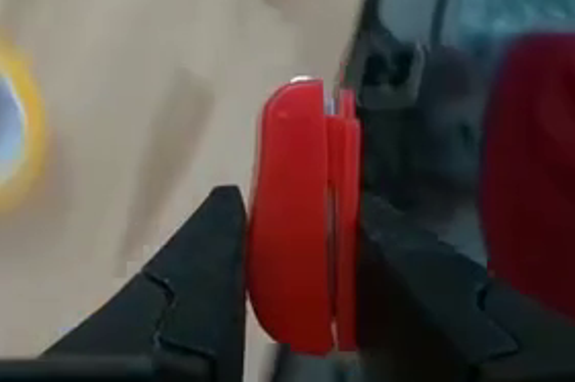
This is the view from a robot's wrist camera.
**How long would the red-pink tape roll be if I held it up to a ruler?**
3.9 cm.

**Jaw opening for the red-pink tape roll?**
1.5 cm.

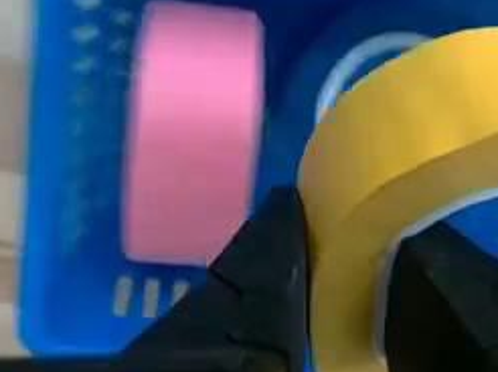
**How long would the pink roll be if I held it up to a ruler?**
5.5 cm.

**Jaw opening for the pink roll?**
2.6 cm.

